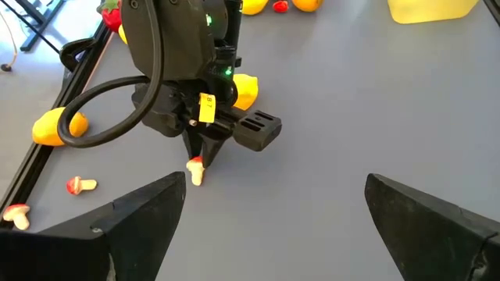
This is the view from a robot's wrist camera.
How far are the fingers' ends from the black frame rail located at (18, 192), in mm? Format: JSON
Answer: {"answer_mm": 448}
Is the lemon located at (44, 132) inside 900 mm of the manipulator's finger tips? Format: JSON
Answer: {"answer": true}
